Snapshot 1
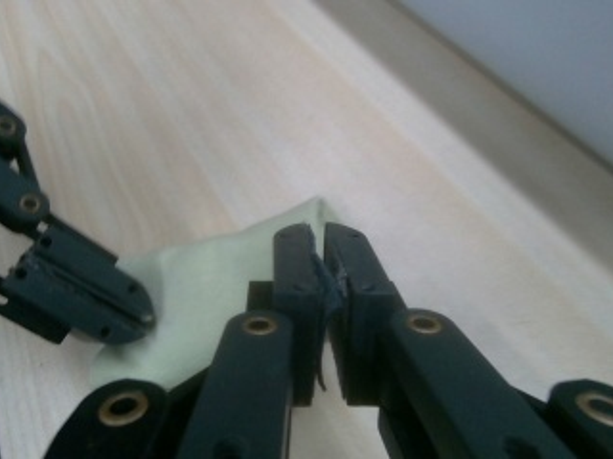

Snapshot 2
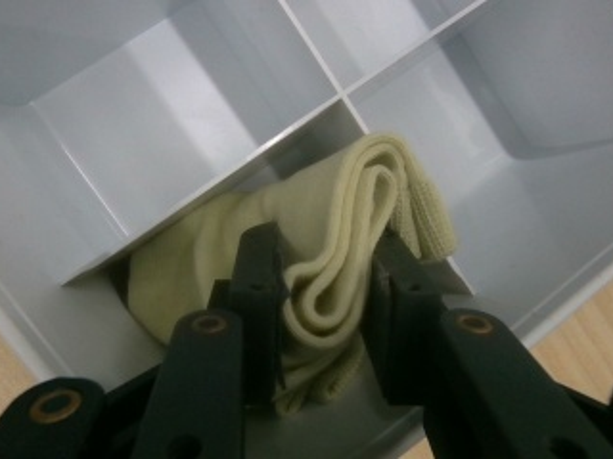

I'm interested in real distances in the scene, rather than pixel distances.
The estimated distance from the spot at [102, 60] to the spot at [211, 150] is 4.8 centimeters.
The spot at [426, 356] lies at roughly 7.3 centimeters from the camera.
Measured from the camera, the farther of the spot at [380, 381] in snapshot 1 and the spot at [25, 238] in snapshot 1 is the spot at [25, 238] in snapshot 1.
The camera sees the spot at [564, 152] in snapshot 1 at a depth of 17.2 centimeters.
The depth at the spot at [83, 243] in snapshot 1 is 11.6 centimeters.
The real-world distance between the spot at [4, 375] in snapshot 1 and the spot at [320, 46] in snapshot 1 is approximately 20.2 centimeters.
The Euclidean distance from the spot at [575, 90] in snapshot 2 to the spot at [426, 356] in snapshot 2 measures 11.5 centimeters.
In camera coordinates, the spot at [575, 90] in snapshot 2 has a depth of 14.0 centimeters.
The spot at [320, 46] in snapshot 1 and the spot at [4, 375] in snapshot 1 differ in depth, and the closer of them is the spot at [4, 375] in snapshot 1.
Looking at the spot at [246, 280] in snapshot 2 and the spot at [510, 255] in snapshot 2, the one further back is the spot at [510, 255] in snapshot 2.
